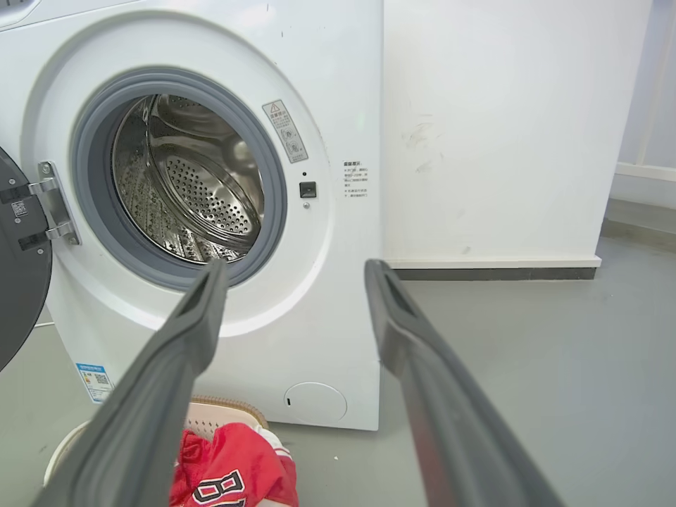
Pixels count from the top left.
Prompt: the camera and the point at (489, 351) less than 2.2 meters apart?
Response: Yes.

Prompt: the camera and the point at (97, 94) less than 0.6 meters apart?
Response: Yes.

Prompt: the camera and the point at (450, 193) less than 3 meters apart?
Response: Yes.

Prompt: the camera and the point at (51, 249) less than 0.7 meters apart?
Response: Yes.

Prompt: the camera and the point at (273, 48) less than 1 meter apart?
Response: Yes.

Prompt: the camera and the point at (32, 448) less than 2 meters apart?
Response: Yes.

